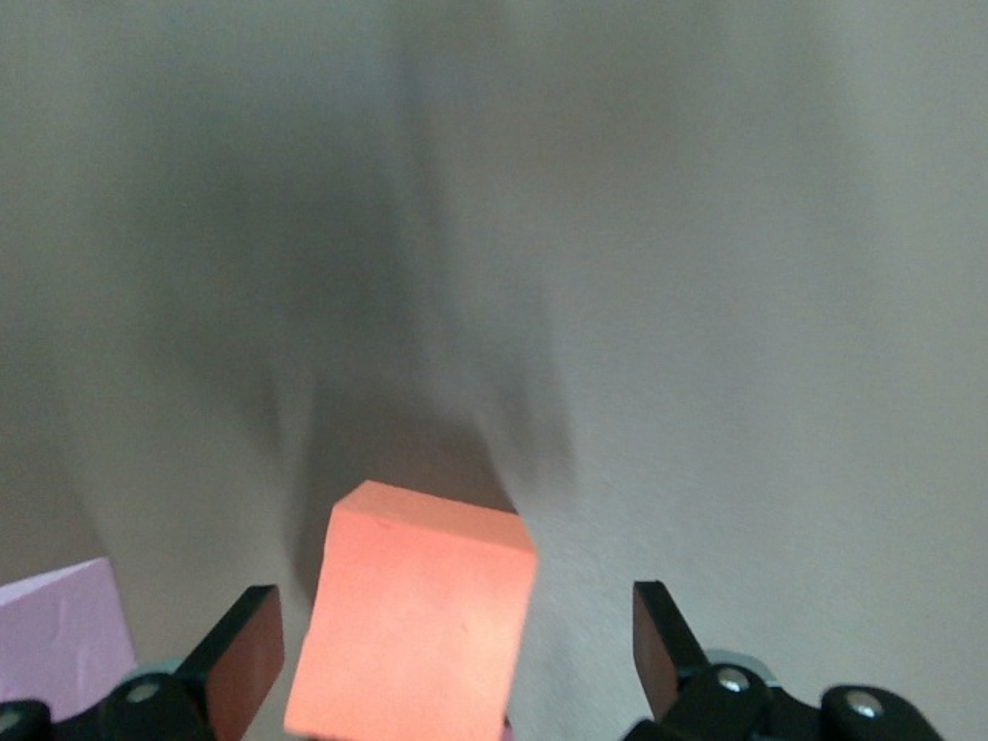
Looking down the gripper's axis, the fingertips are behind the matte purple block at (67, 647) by 22 mm.
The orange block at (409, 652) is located 20 mm from the end effector's fingertips.
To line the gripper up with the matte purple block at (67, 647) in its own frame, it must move 30 mm down.
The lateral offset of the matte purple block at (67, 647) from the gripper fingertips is 125 mm left.
